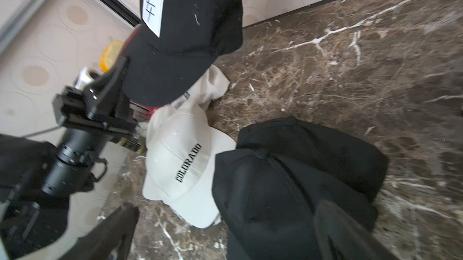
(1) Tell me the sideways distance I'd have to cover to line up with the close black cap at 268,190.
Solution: right 4.4 cm
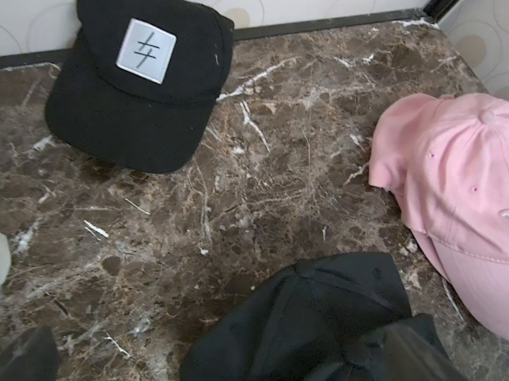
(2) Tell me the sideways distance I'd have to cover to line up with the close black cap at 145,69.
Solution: left 7.3 cm
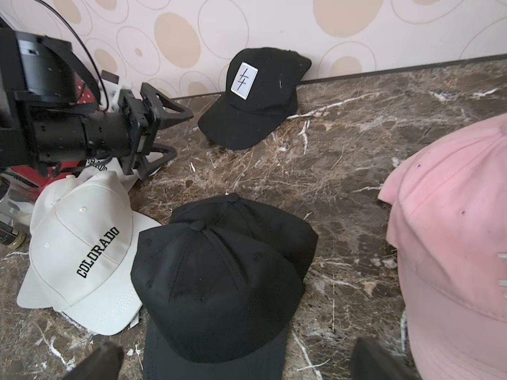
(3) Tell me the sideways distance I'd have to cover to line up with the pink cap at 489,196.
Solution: right 20.8 cm
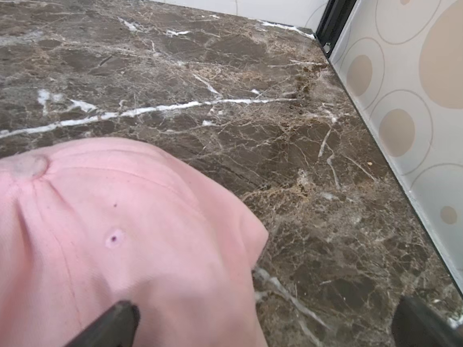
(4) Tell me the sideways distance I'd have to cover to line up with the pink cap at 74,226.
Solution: left 8.5 cm
